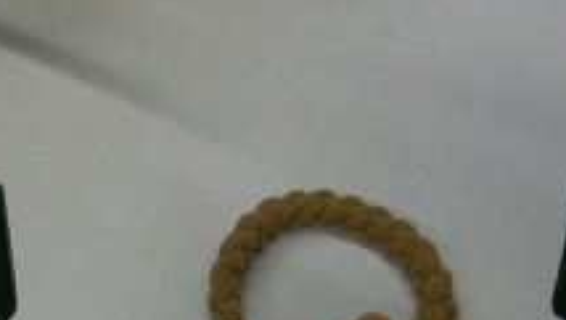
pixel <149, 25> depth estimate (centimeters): 20.7
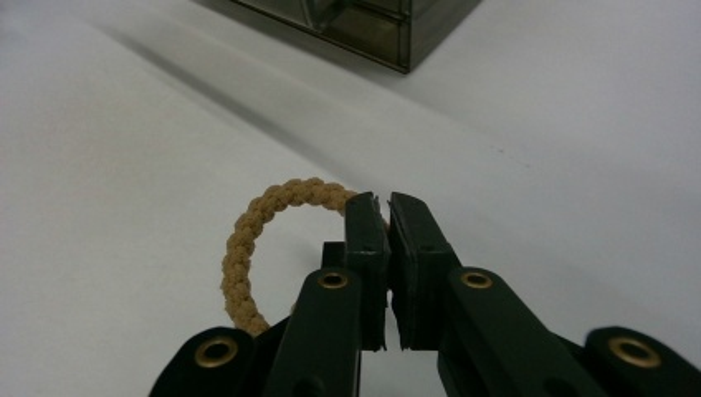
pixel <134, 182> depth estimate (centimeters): 20.4
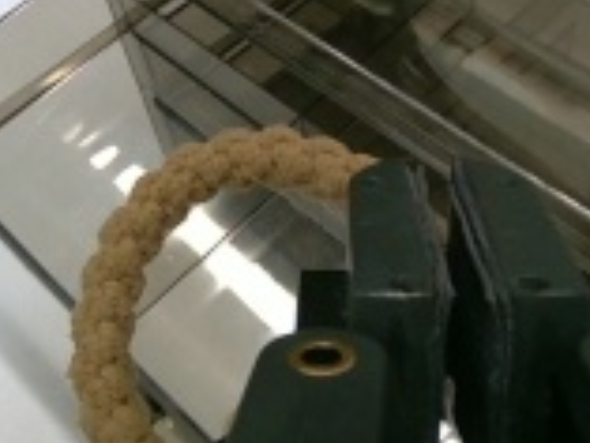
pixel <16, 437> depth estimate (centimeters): 24.8
